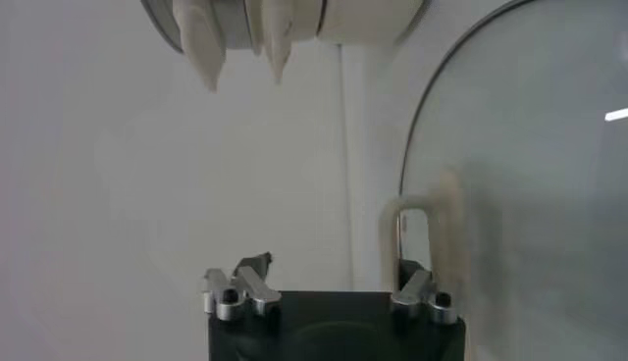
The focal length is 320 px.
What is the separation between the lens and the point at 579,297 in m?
0.154

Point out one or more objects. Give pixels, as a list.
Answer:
- handle (447, 240)

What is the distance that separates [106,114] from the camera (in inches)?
21.66

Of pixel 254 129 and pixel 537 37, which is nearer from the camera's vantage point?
pixel 537 37

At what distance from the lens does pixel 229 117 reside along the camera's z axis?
57.3cm

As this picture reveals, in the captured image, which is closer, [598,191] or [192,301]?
[598,191]

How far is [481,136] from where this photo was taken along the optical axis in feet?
0.716

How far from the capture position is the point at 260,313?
153 millimetres

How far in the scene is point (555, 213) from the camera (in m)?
0.164

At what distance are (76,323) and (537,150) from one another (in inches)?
27.24

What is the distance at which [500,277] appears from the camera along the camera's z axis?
206 millimetres

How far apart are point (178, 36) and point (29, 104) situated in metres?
0.467

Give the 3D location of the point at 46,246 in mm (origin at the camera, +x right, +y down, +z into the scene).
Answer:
(-454, 109, 539)

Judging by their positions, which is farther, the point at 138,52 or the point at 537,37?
the point at 138,52

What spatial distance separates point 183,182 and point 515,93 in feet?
1.687

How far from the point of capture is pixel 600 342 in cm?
14.6

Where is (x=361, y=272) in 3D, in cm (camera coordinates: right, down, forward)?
(7.7, 15.0, 53.6)

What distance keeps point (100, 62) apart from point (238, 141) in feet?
0.887
